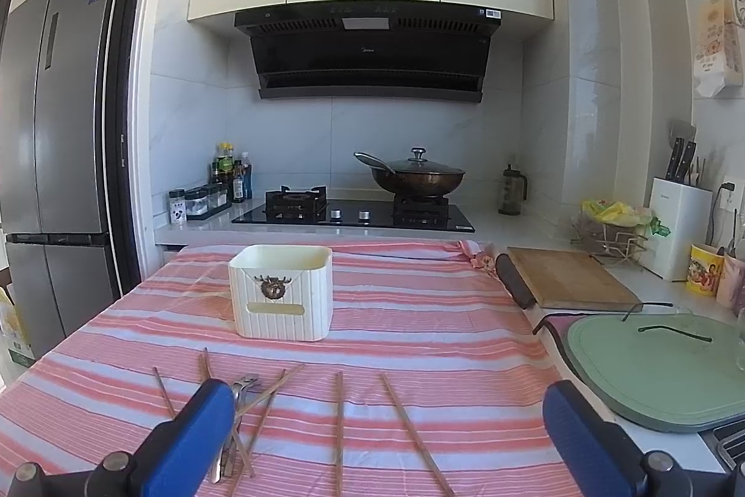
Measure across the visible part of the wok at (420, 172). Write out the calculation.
Real size ~ 30.2 cm
Opposite edges: (371, 172), (464, 172)
Apparent size = 464 - 371 = 93 px
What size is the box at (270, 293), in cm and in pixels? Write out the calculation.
Real size ~ 16.7 cm
Opposite edges: (231, 293), (332, 293)
Apparent size = 332 - 231 = 101 px
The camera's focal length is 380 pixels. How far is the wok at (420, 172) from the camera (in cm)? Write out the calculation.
Distance = focal length * real size / apparent size = 380 * 30.2 / 93 = 123.4 cm
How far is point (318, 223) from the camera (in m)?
1.14
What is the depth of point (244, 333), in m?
0.60
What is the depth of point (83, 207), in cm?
96.2
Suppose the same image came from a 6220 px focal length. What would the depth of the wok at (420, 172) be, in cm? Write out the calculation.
Distance = focal length * real size / apparent size = 6220 * 30.2 / 93 = 2019.8 cm
